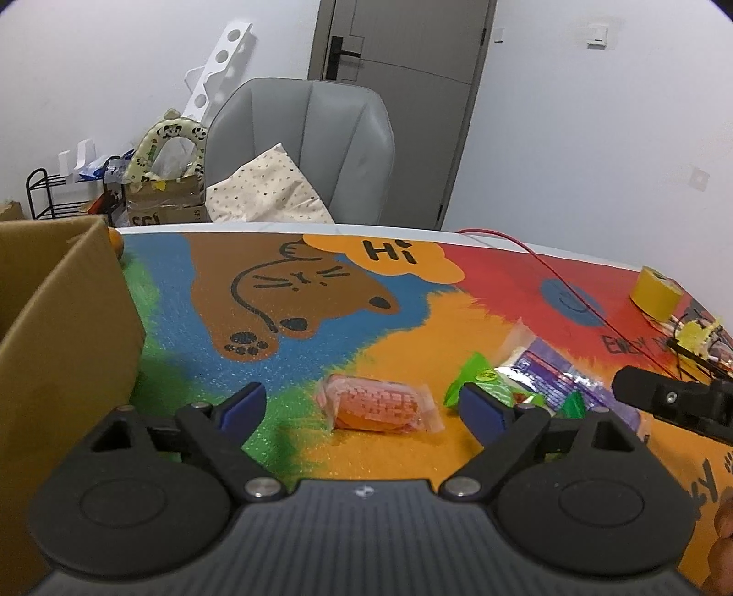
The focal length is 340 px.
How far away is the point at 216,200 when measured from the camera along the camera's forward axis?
725mm

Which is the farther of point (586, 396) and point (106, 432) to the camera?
point (586, 396)

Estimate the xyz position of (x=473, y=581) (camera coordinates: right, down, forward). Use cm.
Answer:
(1.6, 4.0, 3.6)

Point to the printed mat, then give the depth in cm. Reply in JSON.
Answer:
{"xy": [321, 294], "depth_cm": 27.7}

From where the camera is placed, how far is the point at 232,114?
703 millimetres

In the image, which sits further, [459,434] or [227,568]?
[459,434]

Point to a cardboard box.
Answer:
[60,330]

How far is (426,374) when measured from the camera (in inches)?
8.84

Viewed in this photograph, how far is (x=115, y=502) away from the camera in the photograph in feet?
0.145

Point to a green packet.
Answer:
(481, 378)

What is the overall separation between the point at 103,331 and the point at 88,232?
0.146 ft

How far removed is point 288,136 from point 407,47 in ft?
3.580

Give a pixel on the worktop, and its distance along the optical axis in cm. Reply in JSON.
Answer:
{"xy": [412, 459], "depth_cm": 17.1}

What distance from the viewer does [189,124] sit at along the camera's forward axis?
109.2cm

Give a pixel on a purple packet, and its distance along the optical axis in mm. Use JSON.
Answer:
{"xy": [550, 372], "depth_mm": 197}

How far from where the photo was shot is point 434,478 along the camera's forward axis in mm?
162

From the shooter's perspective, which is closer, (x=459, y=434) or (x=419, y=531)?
(x=419, y=531)

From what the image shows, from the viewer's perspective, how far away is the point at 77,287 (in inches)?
3.94

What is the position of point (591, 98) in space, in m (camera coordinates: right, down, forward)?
(0.764, -0.698, 0.798)

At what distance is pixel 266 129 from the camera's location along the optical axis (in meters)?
0.762

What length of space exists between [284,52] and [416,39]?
65.5cm

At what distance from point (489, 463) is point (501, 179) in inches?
62.02

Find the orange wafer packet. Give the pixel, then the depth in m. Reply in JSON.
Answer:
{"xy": [378, 408], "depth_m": 0.173}
